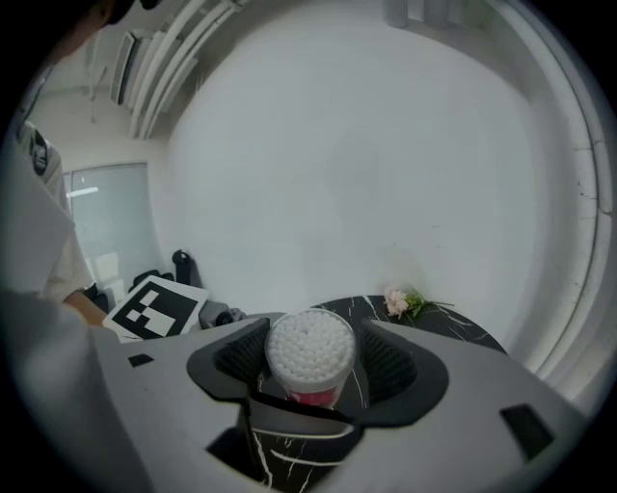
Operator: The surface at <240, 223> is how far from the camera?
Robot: Maybe 89.8 cm.
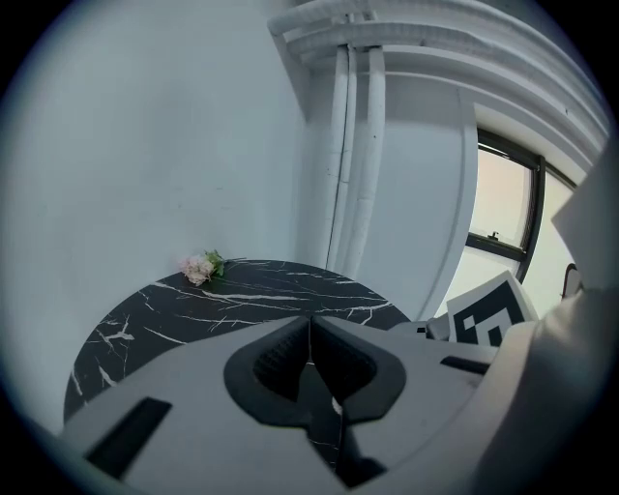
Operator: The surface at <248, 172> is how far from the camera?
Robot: Maybe 63.2 cm.
